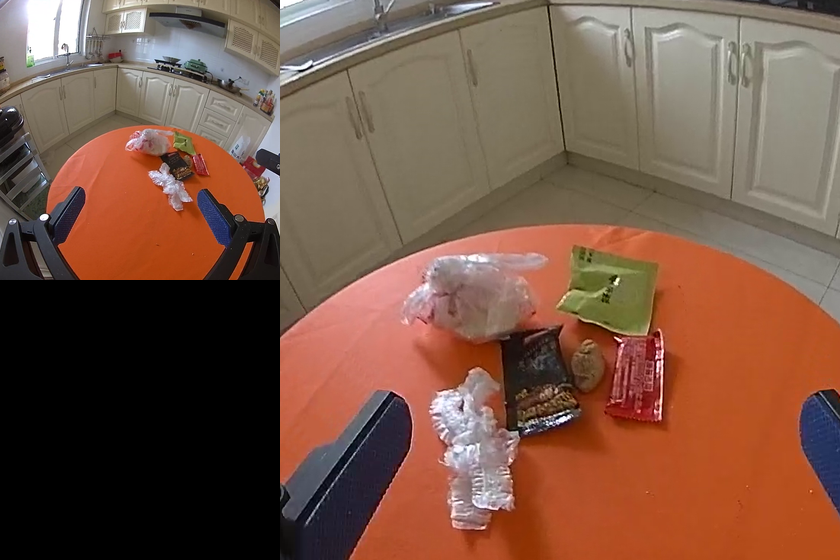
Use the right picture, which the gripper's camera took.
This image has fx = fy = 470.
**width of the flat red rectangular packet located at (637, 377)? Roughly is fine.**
~37mm

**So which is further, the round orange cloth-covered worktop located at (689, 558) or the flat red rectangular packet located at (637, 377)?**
the flat red rectangular packet

